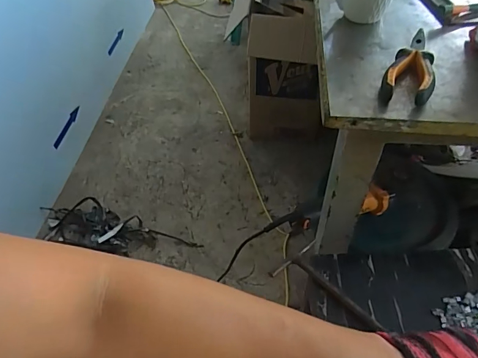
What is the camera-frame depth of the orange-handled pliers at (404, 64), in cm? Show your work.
Edges: (419, 28), (419, 107)
True size across the line of sight ≈ 9.4 cm
Apparent size = 107 - 28 = 79 px
Focal length ≈ 390 px
Depth = focal length · true size / apparent size = 390 · 9.4 / 79 = 46.4 cm
